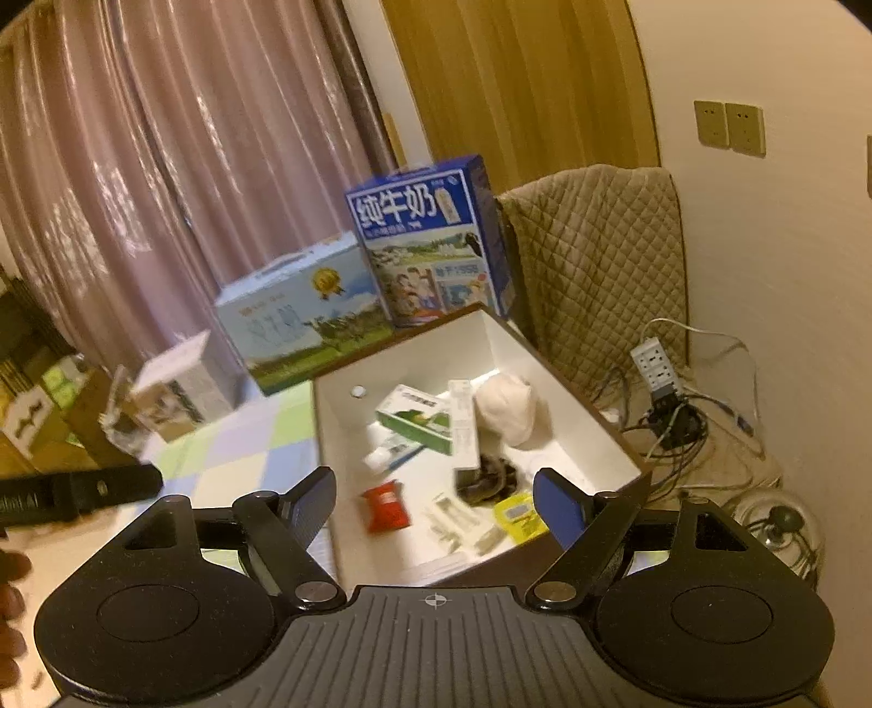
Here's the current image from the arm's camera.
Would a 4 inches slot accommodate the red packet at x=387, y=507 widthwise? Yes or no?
yes
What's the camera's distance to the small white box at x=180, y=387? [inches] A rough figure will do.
approximately 26 inches
